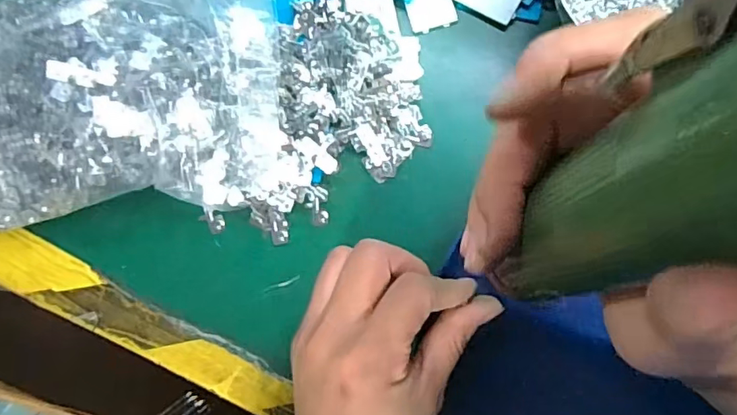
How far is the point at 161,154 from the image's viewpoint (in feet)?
1.15

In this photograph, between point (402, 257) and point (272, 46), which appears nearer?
point (402, 257)

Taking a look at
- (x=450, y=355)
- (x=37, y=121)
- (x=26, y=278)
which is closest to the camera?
(x=450, y=355)

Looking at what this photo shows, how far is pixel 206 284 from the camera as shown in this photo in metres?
0.36

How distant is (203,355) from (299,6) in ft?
0.82

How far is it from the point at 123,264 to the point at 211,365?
0.09 meters

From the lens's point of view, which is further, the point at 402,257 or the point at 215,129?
the point at 215,129

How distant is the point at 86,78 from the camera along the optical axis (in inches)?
13.51

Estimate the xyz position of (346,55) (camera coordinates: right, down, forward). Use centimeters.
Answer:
(-1.5, -10.5, 36.2)

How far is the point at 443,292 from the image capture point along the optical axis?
243 millimetres

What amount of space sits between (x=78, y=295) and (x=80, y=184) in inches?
3.11

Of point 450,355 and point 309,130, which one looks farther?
point 309,130

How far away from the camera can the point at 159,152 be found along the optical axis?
34.8 cm

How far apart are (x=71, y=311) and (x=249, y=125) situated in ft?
0.58

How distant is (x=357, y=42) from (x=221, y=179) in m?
0.13

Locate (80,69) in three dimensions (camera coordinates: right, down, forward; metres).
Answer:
(-0.183, -0.088, 0.342)

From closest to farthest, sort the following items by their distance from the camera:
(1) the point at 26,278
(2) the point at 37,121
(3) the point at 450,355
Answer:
(3) the point at 450,355
(2) the point at 37,121
(1) the point at 26,278

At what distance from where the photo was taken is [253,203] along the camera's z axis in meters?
0.36

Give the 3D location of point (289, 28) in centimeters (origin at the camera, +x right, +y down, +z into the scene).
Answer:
(-5.4, -12.5, 36.7)

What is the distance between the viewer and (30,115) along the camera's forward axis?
33.9 centimetres

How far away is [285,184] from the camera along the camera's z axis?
352 millimetres

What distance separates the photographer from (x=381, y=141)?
1.184ft

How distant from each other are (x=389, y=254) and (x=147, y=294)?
0.20 meters
